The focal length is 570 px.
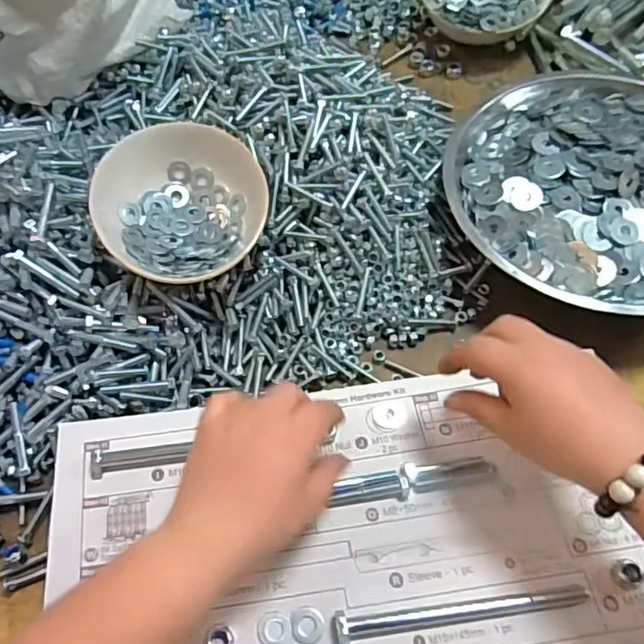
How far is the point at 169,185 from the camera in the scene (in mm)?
479

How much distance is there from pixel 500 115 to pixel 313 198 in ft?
0.69

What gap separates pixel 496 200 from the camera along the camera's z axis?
496 millimetres

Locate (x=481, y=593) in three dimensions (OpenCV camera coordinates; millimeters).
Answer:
(96, 166, 354)

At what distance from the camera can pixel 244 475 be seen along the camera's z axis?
0.29 m

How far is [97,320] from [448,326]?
0.911 feet

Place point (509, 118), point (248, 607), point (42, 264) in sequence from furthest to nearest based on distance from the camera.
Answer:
point (509, 118) > point (42, 264) > point (248, 607)

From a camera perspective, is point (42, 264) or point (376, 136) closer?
point (42, 264)

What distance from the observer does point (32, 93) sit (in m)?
0.57

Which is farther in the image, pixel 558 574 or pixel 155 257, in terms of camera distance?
pixel 155 257

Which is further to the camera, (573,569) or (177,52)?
(177,52)

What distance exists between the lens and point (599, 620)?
1.135 ft

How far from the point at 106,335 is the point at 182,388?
0.228 feet

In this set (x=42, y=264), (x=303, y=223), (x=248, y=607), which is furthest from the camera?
(x=303, y=223)

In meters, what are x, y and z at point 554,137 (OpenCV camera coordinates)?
(0.196, -0.157, 0.510)

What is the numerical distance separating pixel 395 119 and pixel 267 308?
0.21 m

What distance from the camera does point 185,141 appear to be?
1.555 feet

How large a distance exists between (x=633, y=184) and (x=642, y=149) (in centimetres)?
3.3

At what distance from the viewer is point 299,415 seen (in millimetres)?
320

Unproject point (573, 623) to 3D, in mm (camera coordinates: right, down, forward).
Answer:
(147, 178, 345)

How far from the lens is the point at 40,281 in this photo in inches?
16.67

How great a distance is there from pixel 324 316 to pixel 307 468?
17.2 cm

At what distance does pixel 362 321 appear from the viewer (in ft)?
1.52
